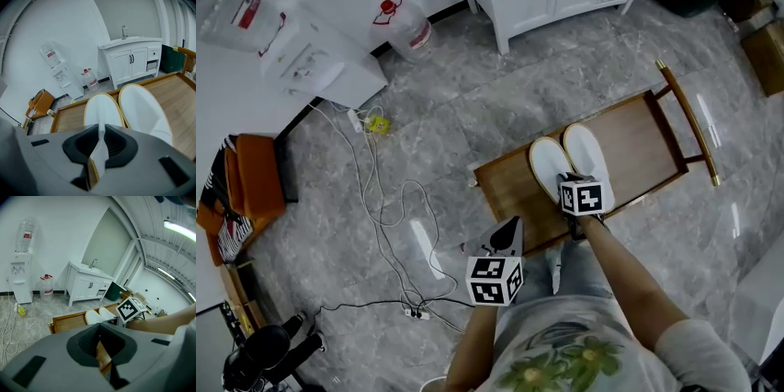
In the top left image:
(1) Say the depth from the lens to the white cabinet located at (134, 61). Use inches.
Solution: Depth: 25.6in.
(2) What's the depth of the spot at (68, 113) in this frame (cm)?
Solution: Depth: 21.7cm.
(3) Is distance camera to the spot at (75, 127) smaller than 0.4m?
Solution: Yes.
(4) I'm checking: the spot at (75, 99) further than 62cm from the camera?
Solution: Yes.
